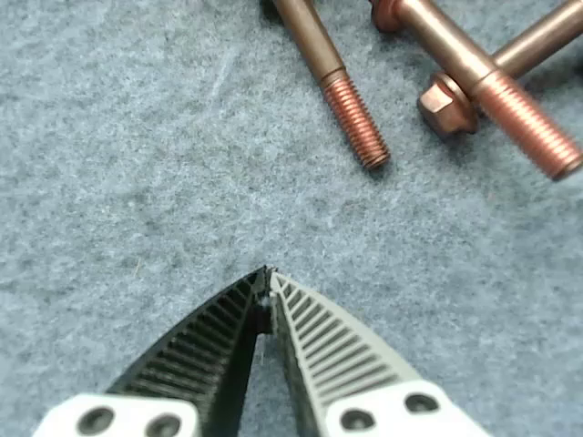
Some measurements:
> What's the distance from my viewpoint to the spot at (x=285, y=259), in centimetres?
About 12.6 centimetres from the camera.
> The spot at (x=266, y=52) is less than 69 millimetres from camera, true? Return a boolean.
false
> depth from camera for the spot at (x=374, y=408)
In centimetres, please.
Roughly 7.4 centimetres.
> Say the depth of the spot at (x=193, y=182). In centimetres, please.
About 13.1 centimetres.
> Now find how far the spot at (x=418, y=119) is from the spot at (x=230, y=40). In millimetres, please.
roughly 65 millimetres
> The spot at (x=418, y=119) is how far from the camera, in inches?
Estimated at 4.9 inches.
